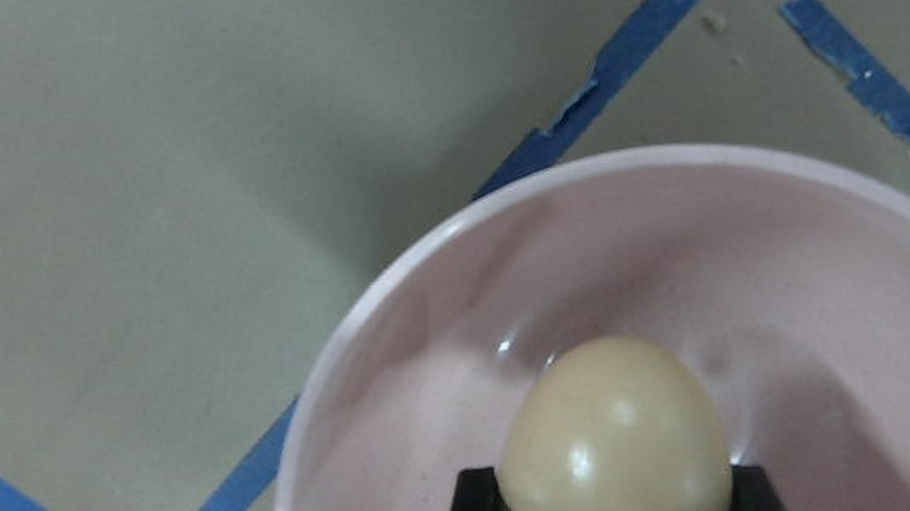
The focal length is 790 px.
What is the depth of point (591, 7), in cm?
19.6
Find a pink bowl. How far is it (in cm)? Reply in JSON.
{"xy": [876, 364], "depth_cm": 19.4}
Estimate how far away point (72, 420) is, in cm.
21.6
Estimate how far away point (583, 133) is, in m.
0.202
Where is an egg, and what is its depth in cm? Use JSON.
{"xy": [613, 469], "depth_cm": 14.0}
